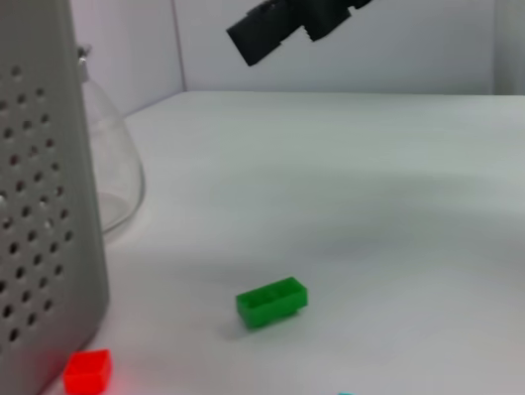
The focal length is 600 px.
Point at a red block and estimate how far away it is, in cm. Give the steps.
Pixel: (88, 373)
Opposite edges: (63, 373), (111, 373)
Span in the image = 111 − 63 = 48 px
Actual span ≈ 1.9 cm
Depth = focal length × actual span / span in the image = 600 × 1.9 / 48 = 23.8 cm
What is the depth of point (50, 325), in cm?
24.4
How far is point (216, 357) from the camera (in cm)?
26.7
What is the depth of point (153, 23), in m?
0.732
